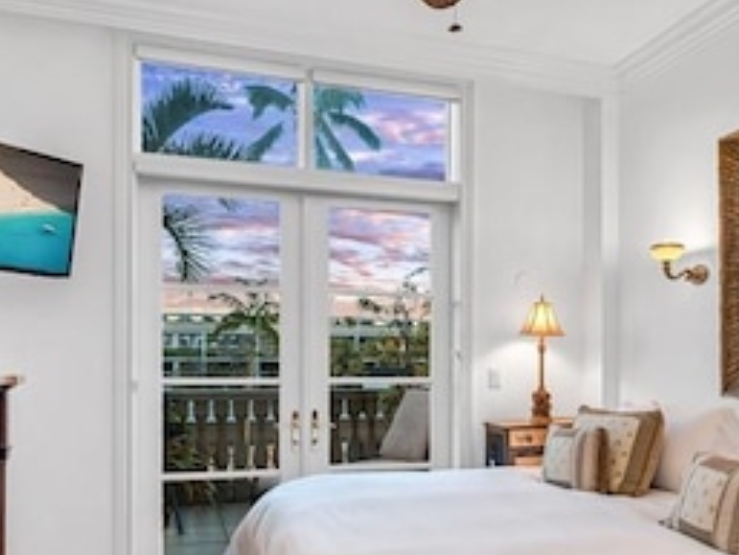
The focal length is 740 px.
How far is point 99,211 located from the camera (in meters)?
3.86

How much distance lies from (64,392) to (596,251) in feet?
9.95

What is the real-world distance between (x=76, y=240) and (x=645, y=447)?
283 centimetres

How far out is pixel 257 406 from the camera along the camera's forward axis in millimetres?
4168

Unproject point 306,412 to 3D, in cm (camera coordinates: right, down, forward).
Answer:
(-34, 79, 420)

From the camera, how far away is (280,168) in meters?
4.22

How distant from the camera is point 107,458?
3.75 metres

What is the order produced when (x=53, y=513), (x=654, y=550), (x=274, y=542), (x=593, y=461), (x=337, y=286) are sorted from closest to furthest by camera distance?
1. (x=654, y=550)
2. (x=274, y=542)
3. (x=593, y=461)
4. (x=53, y=513)
5. (x=337, y=286)

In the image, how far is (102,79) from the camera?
3.95 m

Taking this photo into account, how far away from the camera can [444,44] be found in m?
4.17

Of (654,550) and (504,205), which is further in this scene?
(504,205)

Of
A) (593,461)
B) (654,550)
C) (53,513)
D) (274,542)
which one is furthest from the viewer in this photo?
(53,513)

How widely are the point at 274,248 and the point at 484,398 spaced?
4.90 ft

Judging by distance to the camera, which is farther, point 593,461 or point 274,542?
point 593,461

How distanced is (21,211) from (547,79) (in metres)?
2.88

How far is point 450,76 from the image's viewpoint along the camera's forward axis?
4.37m

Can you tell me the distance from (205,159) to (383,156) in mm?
1008

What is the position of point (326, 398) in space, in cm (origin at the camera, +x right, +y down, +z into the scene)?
(-23, 71, 424)

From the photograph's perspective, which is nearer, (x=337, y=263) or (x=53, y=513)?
(x=53, y=513)

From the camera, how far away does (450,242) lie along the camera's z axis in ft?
14.9

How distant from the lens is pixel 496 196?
450 centimetres

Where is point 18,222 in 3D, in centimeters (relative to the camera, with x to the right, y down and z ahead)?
(-153, -21, 349)

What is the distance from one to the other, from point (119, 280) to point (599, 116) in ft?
9.43
